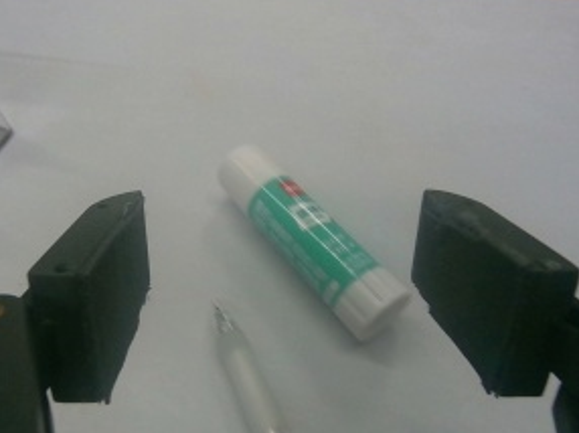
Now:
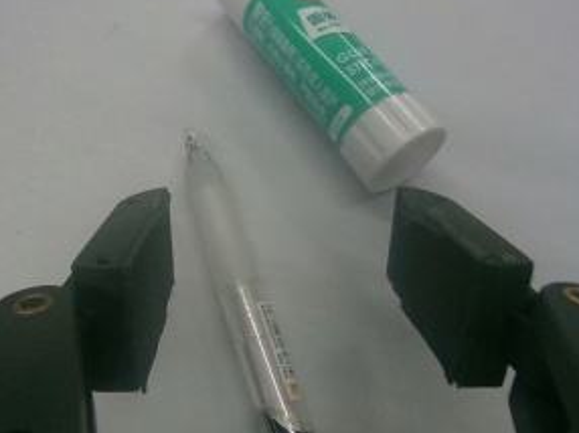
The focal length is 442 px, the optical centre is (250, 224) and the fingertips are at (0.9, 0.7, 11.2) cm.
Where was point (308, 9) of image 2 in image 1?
[298, 205]
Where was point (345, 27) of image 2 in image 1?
[326, 217]
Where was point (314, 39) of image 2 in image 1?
[305, 229]
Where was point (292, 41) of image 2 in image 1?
[288, 231]
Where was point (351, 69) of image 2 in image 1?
[335, 253]
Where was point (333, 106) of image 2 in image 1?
[324, 281]
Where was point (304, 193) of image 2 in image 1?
[310, 345]
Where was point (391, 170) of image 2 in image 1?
[373, 325]
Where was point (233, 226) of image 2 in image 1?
[260, 381]
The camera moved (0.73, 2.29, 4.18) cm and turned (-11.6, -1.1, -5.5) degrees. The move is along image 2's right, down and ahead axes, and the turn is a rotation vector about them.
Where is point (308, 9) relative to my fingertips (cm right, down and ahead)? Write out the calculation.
In image 1: (298, 205)
Lens distortion: small
Corrected for the turn = (298, 205) rotated by (11.6, 1.1, 5.5) degrees = (314, 119)
Disparity in y = 119 - 9 = 110 px
Pixels from centre = 119 - 224 = -105 px
Depth = (focal length × move down - pixels from centre × move ahead) / disparity = (442 × 2.29 - (-105) × 4.18) / 110 = (1012.18 - (-438.9)) / 110 = 1451.08 / 110 = 13.2 cm
Right of the camera = (x - centre x) × depth / focal length = (308 - 250) × 13.2 / 442 = 1.7 cm
Down from the camera = (y - centre y) × depth / focal length = (9 - 224) × 13.2 / 442 = -6.4 cm
From the fingertips = (right, down, depth) - fingertips = (1.7, -6.4, 13.2) - (0.9, 0.7, 11.2) = (0.8, -7.1, 2.0) cm
Between the fingers? no
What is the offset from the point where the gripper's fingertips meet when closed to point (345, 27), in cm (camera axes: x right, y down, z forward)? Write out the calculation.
In image 1: (326, 217)
Lens distortion: small
Corrected for the turn = (326, 217) rotated by (11.6, 1.1, 5.5) degrees = (341, 134)
Disparity in y = 134 - 27 = 107 px
Pixels from centre = 134 - 224 = -90 px
Depth = (focal length × move down - pixels from centre × move ahead) / disparity = (442 × 2.29 - (-90) × 4.18) / 107 = (1012.18 - (-376.2)) / 107 = 1388.38 / 107 = 13.0 cm
Right of the camera = (x - centre x) × depth / focal length = (345 - 250) × 13.0 / 442 = 2.8 cm
Down from the camera = (y - centre y) × depth / focal length = (27 - 224) × 13.0 / 442 = -5.8 cm
From the fingertips = (right, down, depth) - fingertips = (2.8, -5.8, 13.0) - (0.9, 0.7, 11.2) = (1.9, -6.5, 1.8) cm
Between the fingers? no
